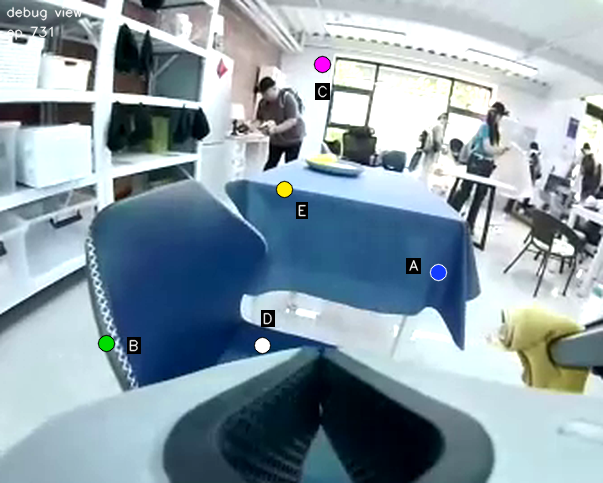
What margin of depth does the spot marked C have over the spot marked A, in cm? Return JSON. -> {"answer_cm": 368.5}
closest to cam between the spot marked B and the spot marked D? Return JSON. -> {"answer": "spot marked B"}
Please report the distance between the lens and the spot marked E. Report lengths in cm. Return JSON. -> {"answer_cm": 68.1}
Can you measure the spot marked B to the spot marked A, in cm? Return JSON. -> {"answer_cm": 72.6}
